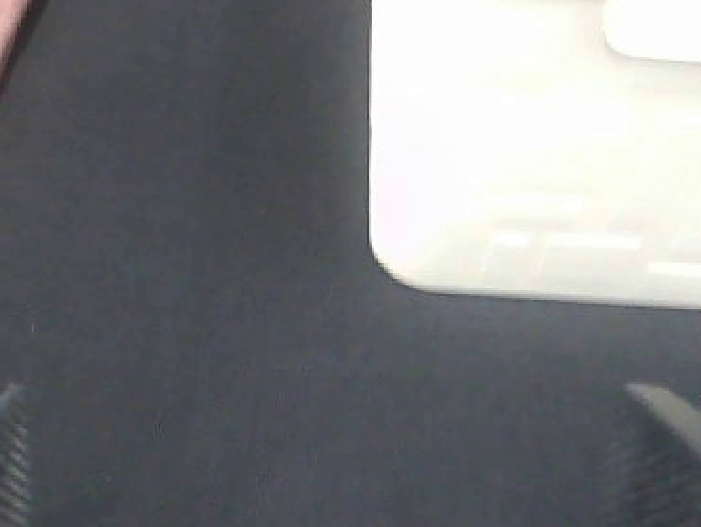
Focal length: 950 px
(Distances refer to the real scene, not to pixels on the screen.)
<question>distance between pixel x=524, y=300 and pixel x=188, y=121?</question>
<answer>21.4 centimeters</answer>
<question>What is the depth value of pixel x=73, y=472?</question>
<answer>40.7 centimeters</answer>
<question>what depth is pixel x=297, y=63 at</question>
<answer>57.6 centimeters</answer>
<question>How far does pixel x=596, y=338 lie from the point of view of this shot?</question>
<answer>46.8 centimeters</answer>
